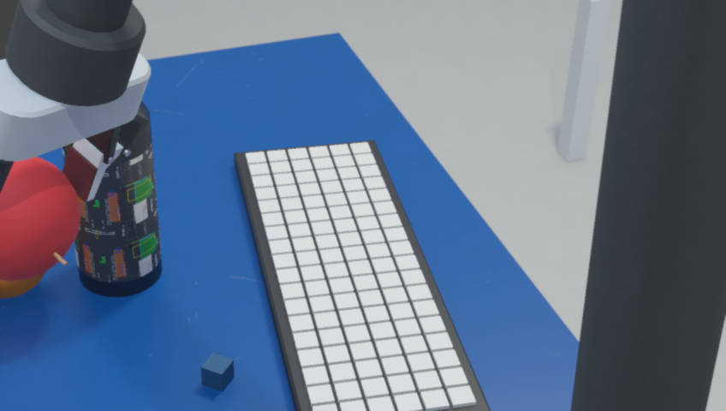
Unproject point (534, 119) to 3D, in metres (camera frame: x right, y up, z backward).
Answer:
(0.392, 0.197, -2.764)

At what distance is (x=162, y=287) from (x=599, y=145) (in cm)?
187.6

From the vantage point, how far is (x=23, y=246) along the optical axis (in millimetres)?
711

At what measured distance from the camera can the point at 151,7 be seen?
124.91 inches

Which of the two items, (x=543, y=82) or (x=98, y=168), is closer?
(x=98, y=168)

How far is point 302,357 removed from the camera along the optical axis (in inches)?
33.84

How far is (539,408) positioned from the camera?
2.787 ft

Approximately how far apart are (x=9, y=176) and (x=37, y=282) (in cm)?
22.6

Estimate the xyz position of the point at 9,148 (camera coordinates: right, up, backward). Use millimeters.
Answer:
(-188, 30, -645)

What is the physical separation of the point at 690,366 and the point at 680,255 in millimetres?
45

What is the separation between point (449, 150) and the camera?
264.4 centimetres

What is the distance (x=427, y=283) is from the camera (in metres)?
0.937

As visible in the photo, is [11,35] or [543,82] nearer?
[11,35]

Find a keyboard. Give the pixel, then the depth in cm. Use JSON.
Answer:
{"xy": [351, 284], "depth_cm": 92.9}

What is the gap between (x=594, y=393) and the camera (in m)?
0.394

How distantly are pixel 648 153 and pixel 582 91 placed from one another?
7.304 feet

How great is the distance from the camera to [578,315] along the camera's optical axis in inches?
86.52

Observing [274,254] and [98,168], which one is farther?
[274,254]
